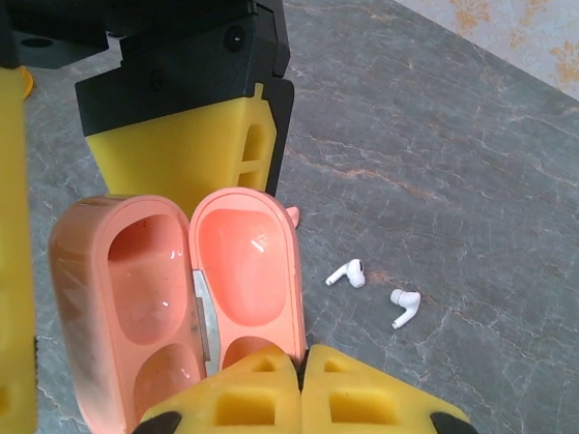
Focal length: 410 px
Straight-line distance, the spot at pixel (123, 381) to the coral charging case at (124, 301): 1.5 cm.
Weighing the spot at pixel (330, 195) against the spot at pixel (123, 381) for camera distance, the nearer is the spot at pixel (123, 381).
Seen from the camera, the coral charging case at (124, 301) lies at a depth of 8.0 cm.
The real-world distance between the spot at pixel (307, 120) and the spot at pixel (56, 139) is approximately 26.7 cm.
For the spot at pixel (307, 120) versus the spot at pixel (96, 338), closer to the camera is the spot at pixel (96, 338).
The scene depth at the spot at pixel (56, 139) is 43.3 cm.
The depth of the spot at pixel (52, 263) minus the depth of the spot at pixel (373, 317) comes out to -23.6 cm.
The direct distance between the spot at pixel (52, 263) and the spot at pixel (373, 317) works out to 27.1 cm.
